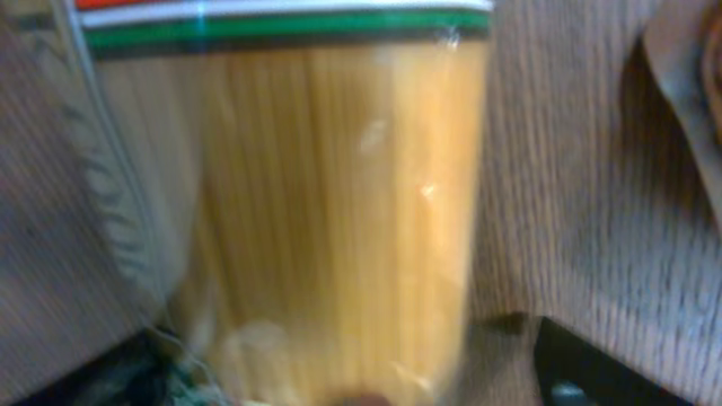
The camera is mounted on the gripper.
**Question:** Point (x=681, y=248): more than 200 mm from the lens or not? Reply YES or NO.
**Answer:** NO.

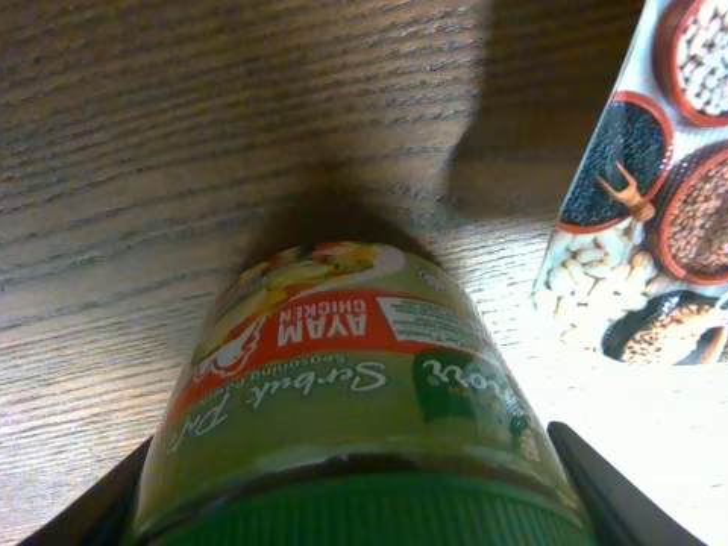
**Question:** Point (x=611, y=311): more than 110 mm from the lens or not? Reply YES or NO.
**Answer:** NO.

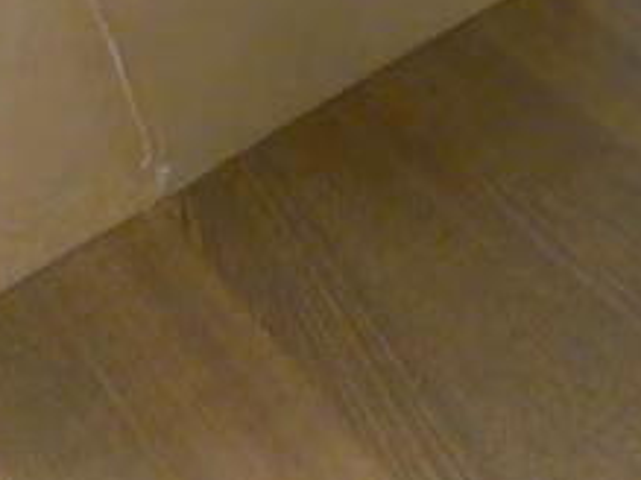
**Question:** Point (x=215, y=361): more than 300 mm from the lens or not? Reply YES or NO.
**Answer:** YES.

